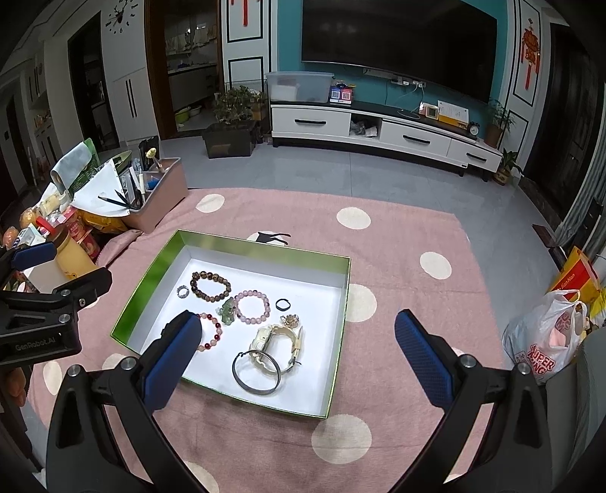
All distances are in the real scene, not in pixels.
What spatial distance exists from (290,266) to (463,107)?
7.245 ft

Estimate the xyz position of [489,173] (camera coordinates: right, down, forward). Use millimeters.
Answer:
(1814, -694, 1603)

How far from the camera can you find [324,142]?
1729 mm

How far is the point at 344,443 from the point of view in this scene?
198mm

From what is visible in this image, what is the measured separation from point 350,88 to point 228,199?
155.2 cm

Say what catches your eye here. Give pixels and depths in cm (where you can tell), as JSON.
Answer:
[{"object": "small ring", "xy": [183, 292]}, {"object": "pale pink bead bracelet", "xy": [251, 305]}, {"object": "red-pink bead bracelet", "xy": [213, 331]}, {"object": "black ring", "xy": [283, 304]}, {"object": "green charm", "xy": [227, 311], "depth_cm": 31.0}, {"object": "pink organizer", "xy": [159, 197], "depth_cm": 44.5}]

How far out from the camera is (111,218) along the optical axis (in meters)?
0.397

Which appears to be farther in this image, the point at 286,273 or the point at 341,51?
the point at 341,51

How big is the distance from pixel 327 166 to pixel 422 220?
1.214m

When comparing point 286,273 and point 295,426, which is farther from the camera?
point 286,273

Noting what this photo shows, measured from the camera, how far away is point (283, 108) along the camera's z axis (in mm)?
1523

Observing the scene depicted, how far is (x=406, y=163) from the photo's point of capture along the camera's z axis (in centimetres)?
169.0

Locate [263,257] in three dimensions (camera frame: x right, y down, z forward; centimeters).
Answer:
(-5.4, 1.7, 34.2)

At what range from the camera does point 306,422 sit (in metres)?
0.220

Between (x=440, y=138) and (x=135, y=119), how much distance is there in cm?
315.2

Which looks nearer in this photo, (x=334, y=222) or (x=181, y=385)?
(x=181, y=385)

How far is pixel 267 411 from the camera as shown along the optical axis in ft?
0.753

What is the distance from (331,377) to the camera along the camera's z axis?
0.727 feet
